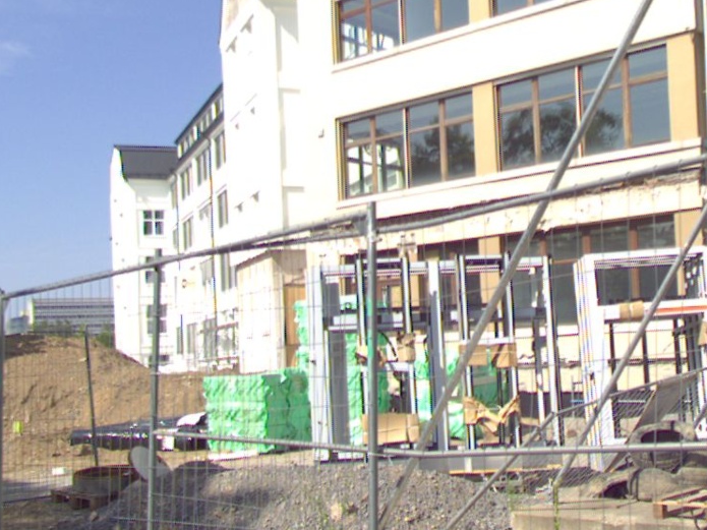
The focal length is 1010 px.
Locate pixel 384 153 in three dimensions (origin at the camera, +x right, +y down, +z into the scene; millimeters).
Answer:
(1117, -3747, 35612)

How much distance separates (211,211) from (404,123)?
42008mm

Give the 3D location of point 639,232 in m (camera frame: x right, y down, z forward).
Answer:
(7.20, -0.78, 25.14)

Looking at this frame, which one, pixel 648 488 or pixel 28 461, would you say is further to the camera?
pixel 28 461

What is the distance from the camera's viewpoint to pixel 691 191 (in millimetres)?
24008

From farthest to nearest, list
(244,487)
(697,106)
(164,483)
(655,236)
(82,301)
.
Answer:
(655,236) > (697,106) > (164,483) > (244,487) > (82,301)

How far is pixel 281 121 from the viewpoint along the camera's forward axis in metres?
44.8

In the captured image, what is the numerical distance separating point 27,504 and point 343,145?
21116 millimetres

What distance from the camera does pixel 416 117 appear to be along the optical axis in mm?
31477

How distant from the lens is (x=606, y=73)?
4.67 meters

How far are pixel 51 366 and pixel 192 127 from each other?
55277mm

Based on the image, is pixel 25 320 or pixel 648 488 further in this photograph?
pixel 648 488

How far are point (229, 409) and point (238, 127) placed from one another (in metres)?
32.5

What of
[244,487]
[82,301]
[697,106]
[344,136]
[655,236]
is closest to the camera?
[82,301]

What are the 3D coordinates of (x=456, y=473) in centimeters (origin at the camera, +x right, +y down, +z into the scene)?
(113, 219, 1079)

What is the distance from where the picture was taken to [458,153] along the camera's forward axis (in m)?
36.6

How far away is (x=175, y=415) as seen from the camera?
65.4ft

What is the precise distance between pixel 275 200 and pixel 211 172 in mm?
27960

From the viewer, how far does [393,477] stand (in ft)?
28.8

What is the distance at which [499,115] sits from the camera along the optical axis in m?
28.0

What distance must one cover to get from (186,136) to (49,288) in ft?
250

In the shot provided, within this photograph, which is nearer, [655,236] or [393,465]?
[393,465]

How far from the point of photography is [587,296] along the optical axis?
1093 cm
